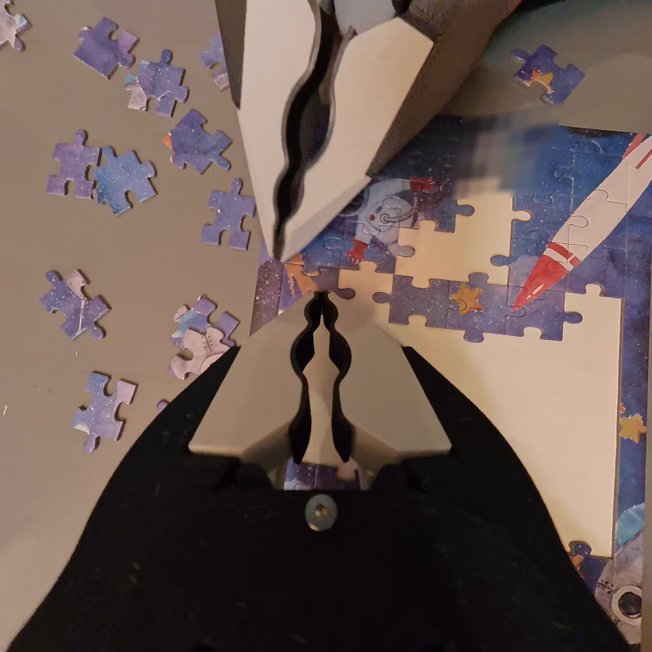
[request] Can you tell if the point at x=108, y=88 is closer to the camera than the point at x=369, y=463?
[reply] nope
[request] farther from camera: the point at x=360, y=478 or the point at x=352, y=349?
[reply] The point at x=360, y=478 is more distant.
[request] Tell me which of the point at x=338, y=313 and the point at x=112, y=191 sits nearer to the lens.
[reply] The point at x=338, y=313 sits closer.
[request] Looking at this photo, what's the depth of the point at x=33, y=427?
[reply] The depth is 6.0 inches.
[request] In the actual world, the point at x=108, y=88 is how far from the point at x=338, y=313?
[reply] roughly 7.9 inches
